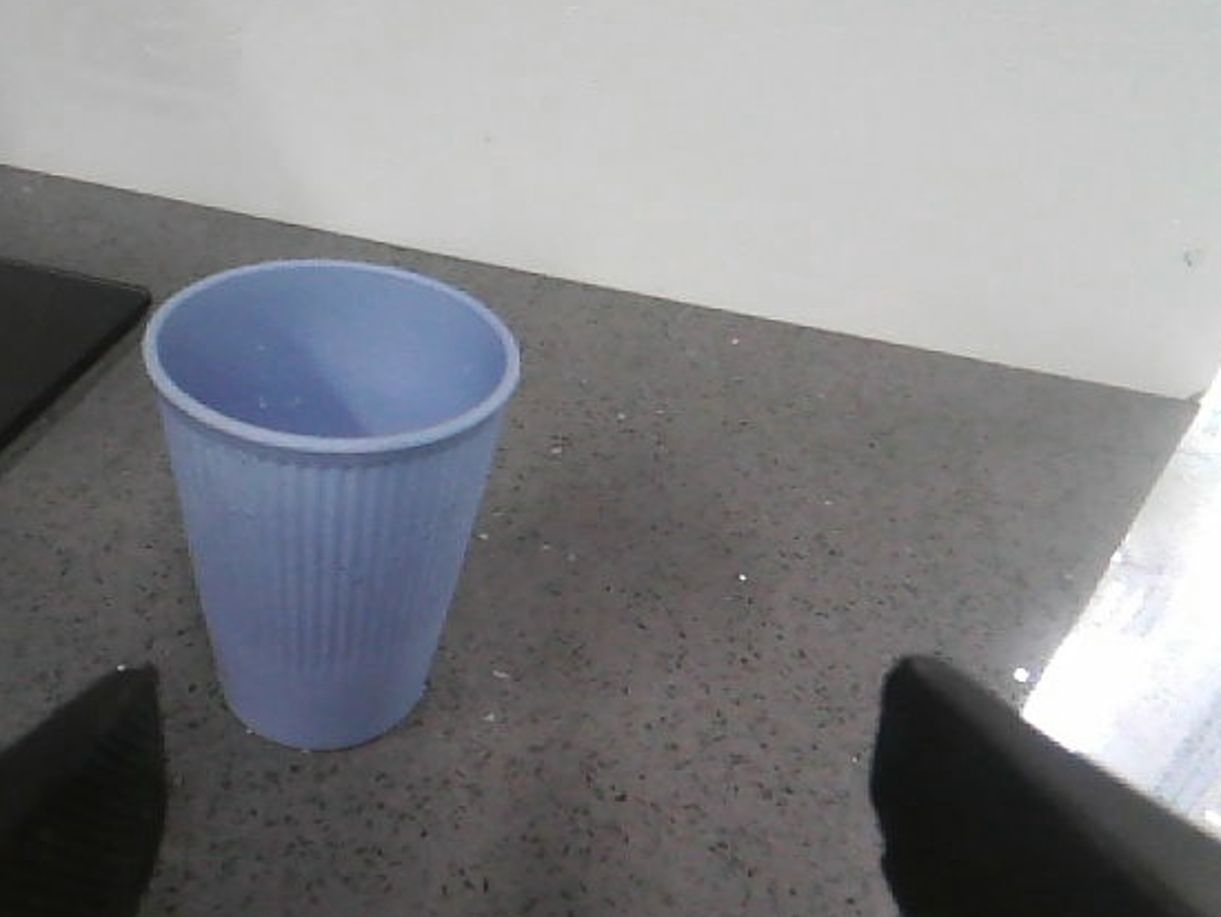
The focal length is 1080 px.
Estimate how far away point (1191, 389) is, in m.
0.514
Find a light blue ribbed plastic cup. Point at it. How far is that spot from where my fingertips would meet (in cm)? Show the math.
Where the fingertips would meet: at (540, 740), depth ~ 11.7 cm
Light blue ribbed plastic cup: at (336, 391), depth ~ 27.7 cm
Ahead = object depth - fingertip depth = 27.7 - 11.7 = 16.0 cm
Right of the fingertips ~ -5.1 cm
Down from the fingertips ~ -4.5 cm
Straight-line distance = sqrt(ahead**2 + right**2 + down**2) = sqrt(16.0**2 + (-5.1)**2 + (-4.5)**2) = 17.4 cm
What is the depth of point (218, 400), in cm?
25.2
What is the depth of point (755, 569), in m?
0.371
